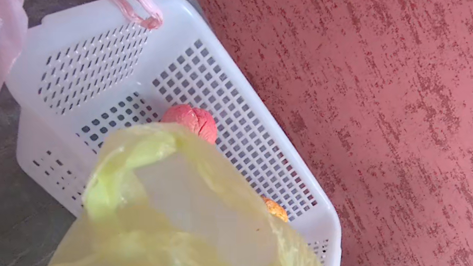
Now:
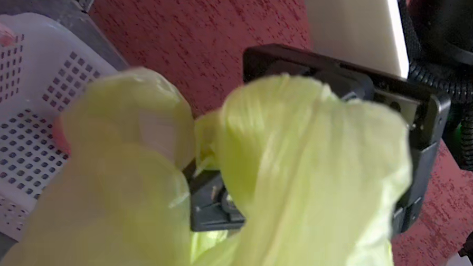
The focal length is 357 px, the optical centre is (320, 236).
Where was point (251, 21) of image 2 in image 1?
[366, 33]
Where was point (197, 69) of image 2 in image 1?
[293, 71]
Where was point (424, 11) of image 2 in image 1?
moved
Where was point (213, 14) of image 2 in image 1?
[326, 17]
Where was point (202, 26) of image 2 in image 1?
[310, 27]
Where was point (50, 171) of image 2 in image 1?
hidden
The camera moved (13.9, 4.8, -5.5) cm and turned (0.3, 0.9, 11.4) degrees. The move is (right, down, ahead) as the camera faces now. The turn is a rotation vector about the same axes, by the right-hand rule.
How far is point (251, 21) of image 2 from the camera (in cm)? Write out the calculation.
Match in image 1: (366, 33)
Lens distortion: small, but non-square pixels can throw off triangulation
Estimated depth ~ 69.8 cm
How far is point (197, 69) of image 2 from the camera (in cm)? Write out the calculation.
Match in image 1: (293, 71)
Lens distortion: small, but non-square pixels can throw off triangulation
Estimated depth ~ 75.7 cm
